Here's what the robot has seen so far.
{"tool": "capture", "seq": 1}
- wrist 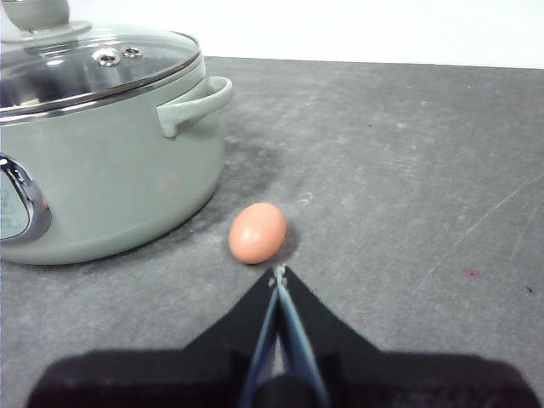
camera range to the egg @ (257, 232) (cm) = 29.2
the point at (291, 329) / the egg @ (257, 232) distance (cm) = 19.8
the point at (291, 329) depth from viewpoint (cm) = 9.6
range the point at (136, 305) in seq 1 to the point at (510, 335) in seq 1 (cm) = 25.3
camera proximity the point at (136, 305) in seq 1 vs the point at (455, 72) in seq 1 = point at (136, 305) in seq 1
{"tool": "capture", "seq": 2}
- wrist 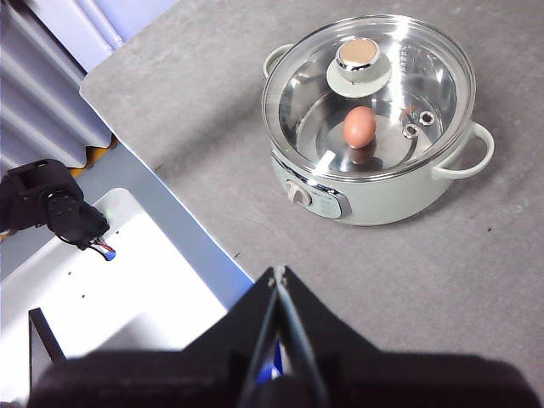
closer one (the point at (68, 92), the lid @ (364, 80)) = lid @ (364, 80)
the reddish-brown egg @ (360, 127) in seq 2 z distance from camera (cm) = 47.7
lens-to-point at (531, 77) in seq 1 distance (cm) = 60.4
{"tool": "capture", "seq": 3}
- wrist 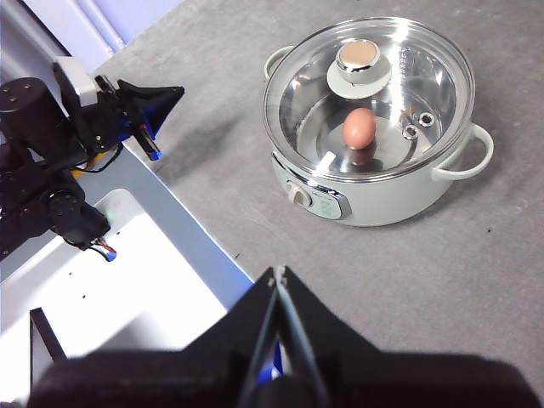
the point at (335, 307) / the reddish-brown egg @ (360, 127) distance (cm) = 22.8
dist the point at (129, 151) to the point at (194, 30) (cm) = 30.1
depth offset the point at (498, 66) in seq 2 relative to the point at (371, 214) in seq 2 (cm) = 12.5
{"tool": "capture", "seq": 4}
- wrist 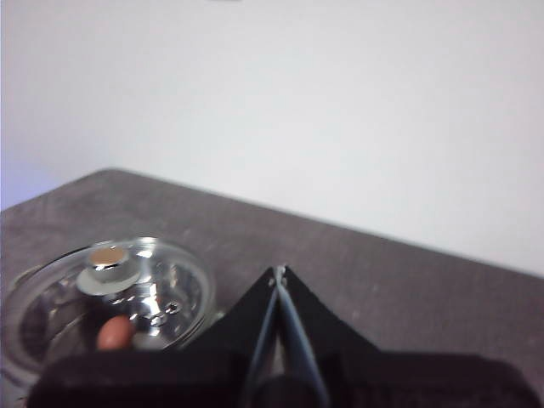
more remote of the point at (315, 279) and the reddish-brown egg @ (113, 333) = point at (315, 279)
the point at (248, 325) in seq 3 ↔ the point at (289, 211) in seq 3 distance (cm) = 46.5
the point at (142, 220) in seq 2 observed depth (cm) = 59.6
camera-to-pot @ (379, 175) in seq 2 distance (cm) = 39.2
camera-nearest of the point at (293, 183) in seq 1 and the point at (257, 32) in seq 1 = point at (293, 183) in seq 1
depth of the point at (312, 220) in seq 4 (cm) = 91.9
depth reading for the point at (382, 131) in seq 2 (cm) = 53.8
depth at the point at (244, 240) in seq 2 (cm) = 54.5
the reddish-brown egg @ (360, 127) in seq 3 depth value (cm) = 48.1
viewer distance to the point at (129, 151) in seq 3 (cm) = 67.2
